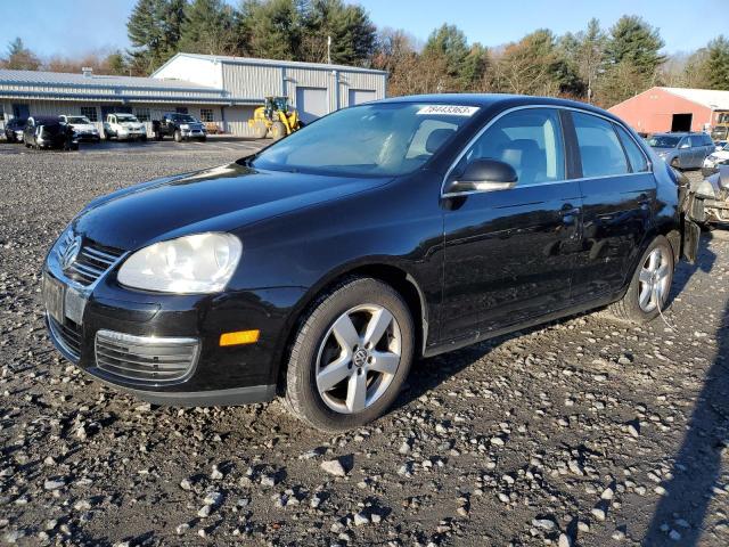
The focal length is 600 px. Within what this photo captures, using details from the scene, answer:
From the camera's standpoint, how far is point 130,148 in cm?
2962

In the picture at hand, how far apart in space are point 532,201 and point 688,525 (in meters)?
1.87

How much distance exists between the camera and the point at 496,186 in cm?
316

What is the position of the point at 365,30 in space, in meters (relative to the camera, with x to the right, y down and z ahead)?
(0.06, -27.00, 67.12)

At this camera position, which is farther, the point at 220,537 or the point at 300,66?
the point at 300,66

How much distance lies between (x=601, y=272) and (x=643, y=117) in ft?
187

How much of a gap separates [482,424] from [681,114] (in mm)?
56994

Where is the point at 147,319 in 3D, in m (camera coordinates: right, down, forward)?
(-0.90, 0.19, 2.51)

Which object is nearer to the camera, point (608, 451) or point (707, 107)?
point (608, 451)

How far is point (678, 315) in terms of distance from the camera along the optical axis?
518cm

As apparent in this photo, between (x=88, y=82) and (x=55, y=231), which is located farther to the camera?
(x=88, y=82)

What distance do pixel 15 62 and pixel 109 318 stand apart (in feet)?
305

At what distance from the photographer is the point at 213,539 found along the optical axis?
2262mm

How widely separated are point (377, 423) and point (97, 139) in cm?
3448

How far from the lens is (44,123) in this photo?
26.4 meters

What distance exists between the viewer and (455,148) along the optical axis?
10.9ft

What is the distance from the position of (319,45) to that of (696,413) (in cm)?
6648

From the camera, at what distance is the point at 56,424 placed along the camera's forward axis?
3023mm

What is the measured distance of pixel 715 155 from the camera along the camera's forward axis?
20.1m

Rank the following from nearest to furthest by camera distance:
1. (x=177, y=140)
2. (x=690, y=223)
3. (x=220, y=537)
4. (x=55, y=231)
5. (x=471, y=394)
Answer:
(x=220, y=537) < (x=471, y=394) < (x=690, y=223) < (x=55, y=231) < (x=177, y=140)

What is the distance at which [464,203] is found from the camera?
324 centimetres

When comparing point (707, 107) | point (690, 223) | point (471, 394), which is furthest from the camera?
point (707, 107)

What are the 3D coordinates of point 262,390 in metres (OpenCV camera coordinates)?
(-0.46, 0.53, 2.72)
